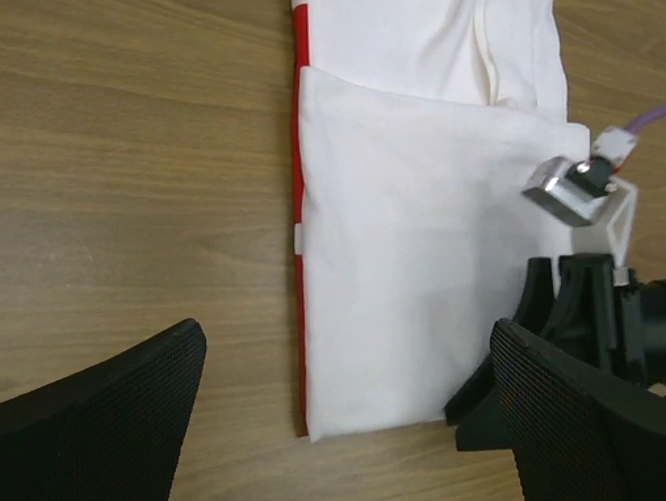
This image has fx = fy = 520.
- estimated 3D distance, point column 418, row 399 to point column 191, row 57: 242 mm
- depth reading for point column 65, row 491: 84 mm
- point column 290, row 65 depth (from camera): 325 mm
